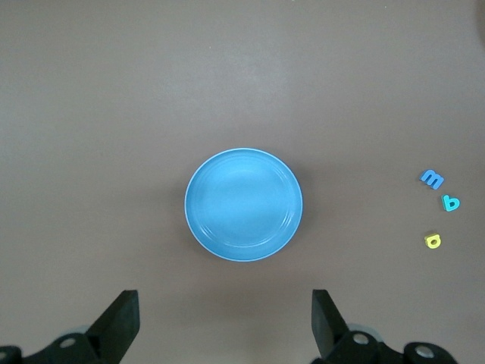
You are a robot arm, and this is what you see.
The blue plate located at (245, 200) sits 13.7 inches from the gripper's fingertips.
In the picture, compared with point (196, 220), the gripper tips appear lower.
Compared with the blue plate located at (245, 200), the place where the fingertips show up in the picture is lower.
